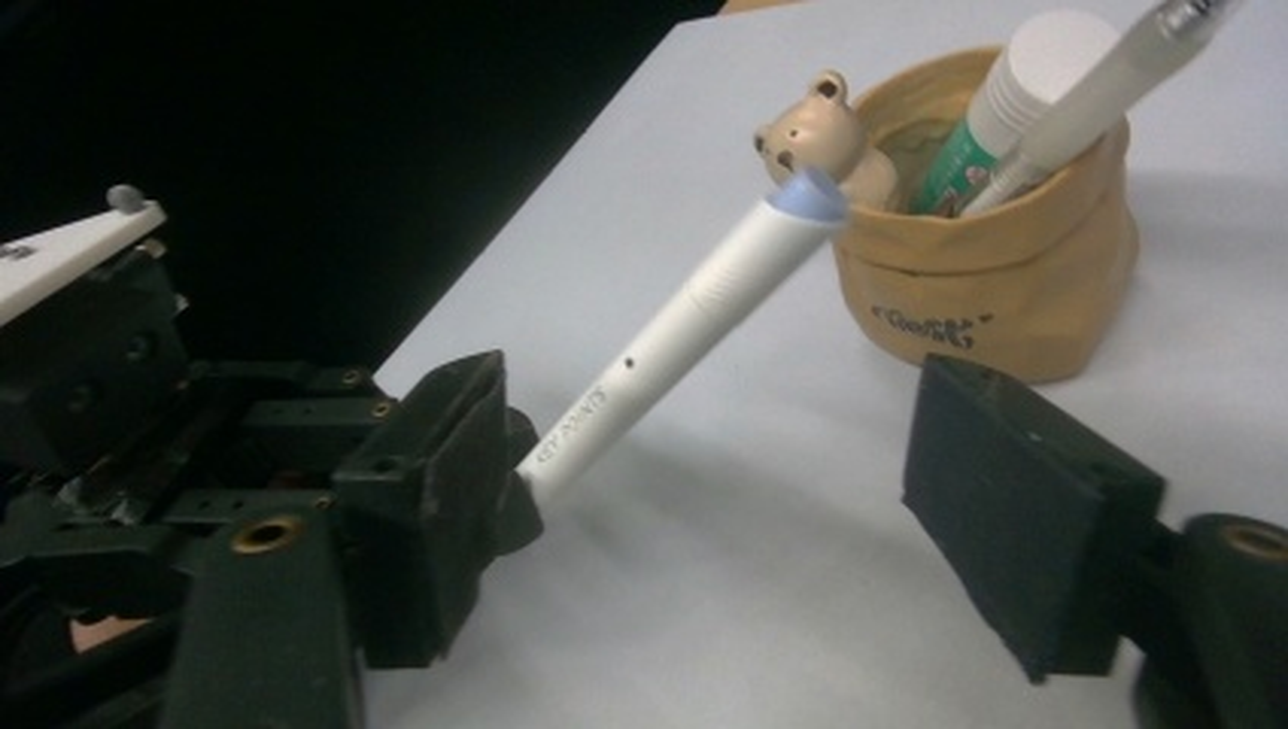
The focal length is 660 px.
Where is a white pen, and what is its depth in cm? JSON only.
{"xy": [685, 326], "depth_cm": 11.4}
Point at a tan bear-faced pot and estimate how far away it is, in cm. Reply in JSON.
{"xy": [985, 287], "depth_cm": 17.2}
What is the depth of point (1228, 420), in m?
0.17
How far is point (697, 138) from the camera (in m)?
0.41
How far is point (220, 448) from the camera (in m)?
0.18
